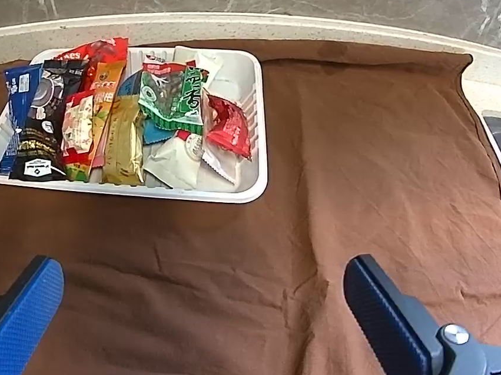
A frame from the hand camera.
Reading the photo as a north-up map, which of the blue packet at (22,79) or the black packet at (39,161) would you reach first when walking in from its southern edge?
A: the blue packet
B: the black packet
B
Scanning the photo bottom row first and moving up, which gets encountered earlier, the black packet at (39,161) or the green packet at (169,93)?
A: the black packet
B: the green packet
A
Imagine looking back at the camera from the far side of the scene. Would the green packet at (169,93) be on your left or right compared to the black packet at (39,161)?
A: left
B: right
A
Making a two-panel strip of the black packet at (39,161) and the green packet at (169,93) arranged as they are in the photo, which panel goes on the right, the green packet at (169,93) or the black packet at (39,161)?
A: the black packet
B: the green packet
B
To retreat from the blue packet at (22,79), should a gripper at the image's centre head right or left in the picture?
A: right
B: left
A
